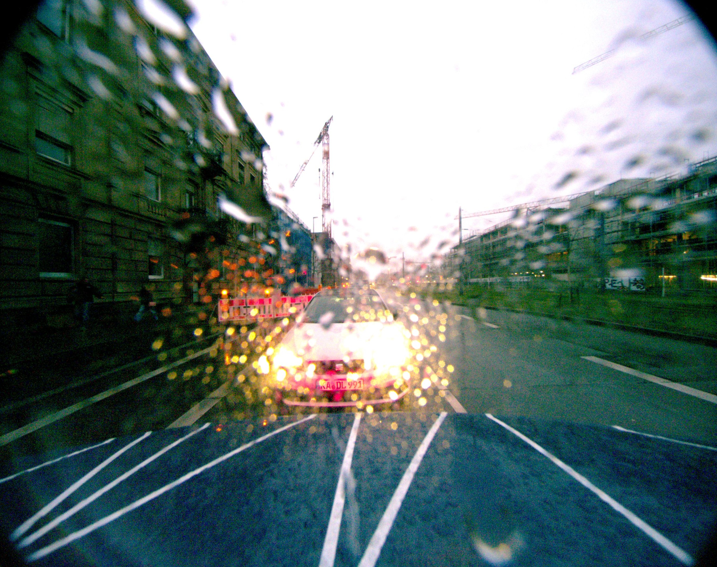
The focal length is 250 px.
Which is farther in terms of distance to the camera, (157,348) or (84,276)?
(84,276)

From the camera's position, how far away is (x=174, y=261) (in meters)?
12.6

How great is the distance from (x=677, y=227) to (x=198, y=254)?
6081 centimetres

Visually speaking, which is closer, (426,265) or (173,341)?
(173,341)

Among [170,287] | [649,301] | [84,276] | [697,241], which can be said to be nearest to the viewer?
[84,276]

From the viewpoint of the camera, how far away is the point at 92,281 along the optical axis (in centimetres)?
883

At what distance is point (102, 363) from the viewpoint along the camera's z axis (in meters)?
5.57

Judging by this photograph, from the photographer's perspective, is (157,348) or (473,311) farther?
(473,311)

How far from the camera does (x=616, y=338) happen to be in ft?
22.1

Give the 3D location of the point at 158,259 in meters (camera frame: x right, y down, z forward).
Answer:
(-9.65, -1.29, 12.09)

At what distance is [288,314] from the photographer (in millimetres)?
11346

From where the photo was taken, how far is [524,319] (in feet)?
32.4

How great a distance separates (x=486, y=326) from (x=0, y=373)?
11.7 metres

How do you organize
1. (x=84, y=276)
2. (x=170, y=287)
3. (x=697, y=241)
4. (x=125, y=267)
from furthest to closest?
(x=697, y=241) > (x=170, y=287) > (x=125, y=267) > (x=84, y=276)

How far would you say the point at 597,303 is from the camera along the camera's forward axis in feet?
55.8

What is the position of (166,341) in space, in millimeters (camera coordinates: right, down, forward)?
(-5883, 1672, 7651)

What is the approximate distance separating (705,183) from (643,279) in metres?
15.7

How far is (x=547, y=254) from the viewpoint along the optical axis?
63.8m

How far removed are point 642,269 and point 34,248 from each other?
70701mm

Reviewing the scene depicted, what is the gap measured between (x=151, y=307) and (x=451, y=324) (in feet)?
36.8

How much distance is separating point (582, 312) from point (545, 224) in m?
66.2

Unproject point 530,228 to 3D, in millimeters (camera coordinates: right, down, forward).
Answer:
(47316, -15985, 69798)

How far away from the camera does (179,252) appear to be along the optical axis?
1295 centimetres
